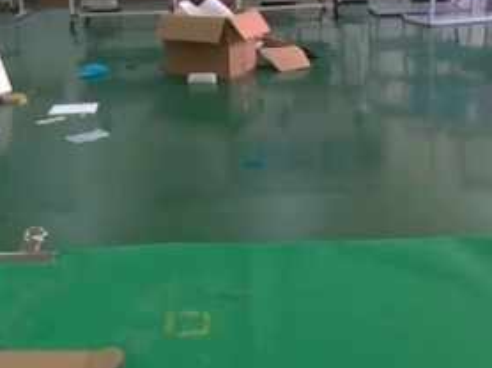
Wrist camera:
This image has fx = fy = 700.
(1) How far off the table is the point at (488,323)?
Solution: Its height is 0.0 cm.
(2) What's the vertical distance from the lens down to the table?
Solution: The camera is at 36.7 cm.
